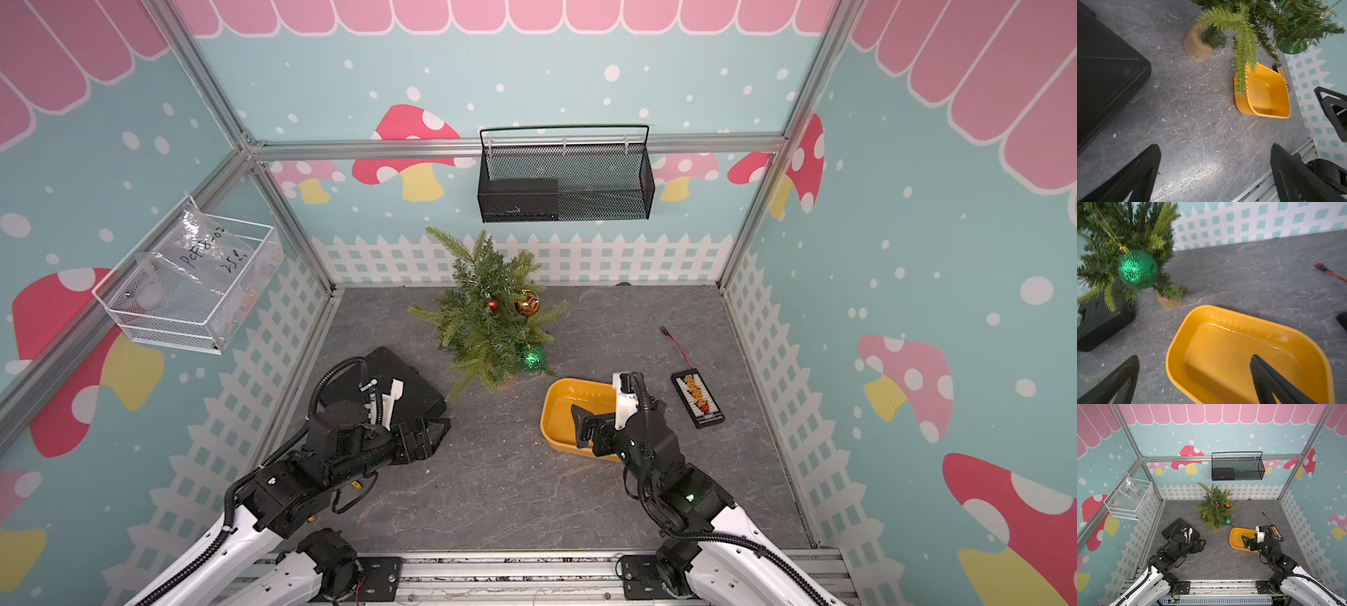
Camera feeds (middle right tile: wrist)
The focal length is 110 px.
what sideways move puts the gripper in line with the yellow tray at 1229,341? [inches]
3.0 inches right
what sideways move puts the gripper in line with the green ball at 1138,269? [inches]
3.5 inches left
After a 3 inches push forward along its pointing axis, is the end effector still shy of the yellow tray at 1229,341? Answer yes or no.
yes
